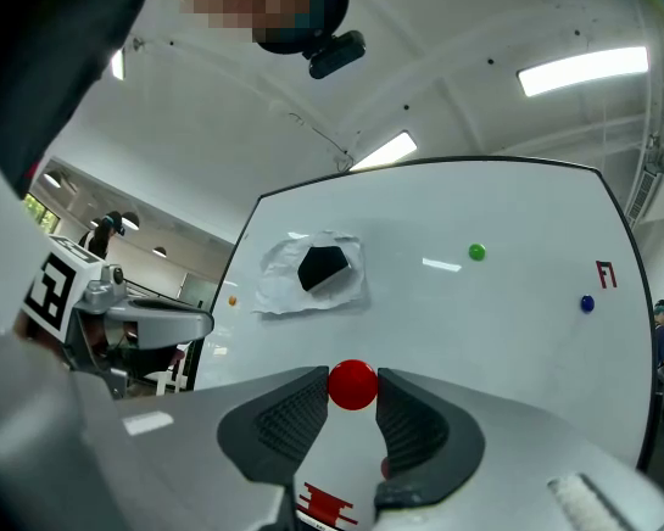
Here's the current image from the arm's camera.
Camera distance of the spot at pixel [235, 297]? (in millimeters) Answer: Somewhere near 546 mm.
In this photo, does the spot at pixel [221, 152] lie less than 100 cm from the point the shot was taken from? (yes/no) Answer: no
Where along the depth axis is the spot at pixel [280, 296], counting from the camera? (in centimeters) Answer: I'd say 44.1 cm.
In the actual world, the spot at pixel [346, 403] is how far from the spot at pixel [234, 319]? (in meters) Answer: 0.515 m
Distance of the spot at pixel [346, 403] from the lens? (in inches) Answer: The camera is 3.7 in from the spot at pixel [346, 403].
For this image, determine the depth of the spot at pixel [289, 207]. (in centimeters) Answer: Its depth is about 61.9 cm.
